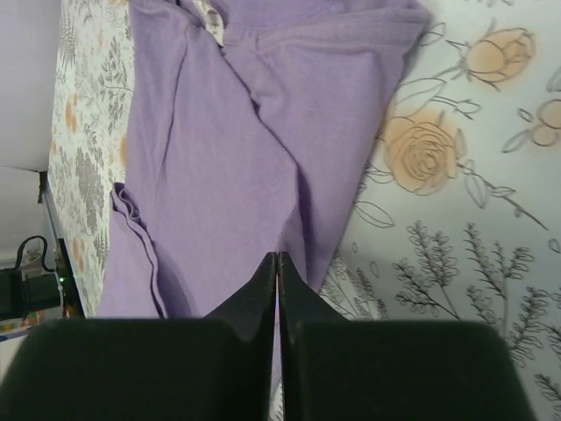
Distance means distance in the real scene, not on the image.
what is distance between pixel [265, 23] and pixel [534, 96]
13.6 centimetres
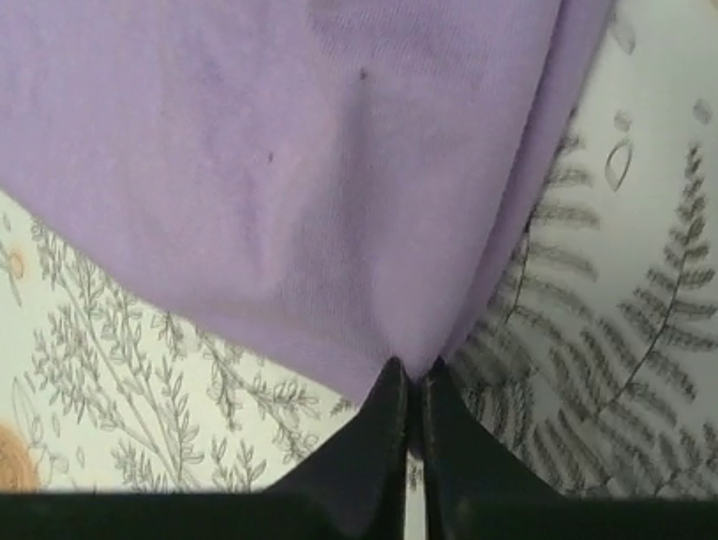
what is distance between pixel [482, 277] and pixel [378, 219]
2.5 centimetres
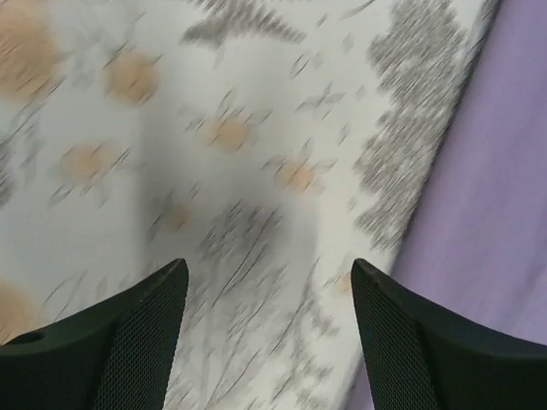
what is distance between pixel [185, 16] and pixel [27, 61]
5.9 centimetres
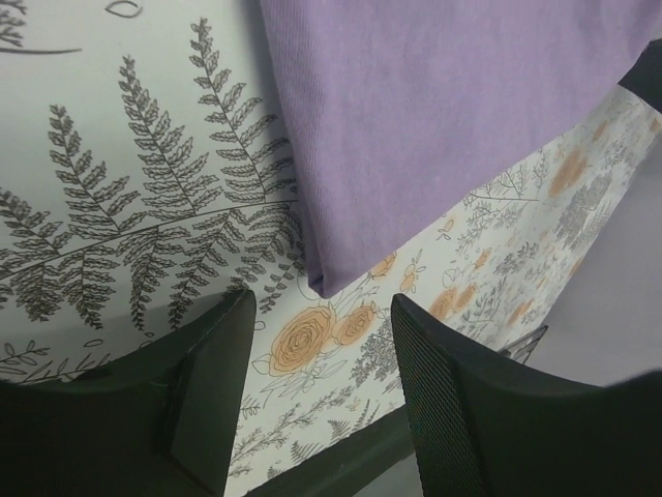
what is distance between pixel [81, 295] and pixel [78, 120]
4.6 centimetres
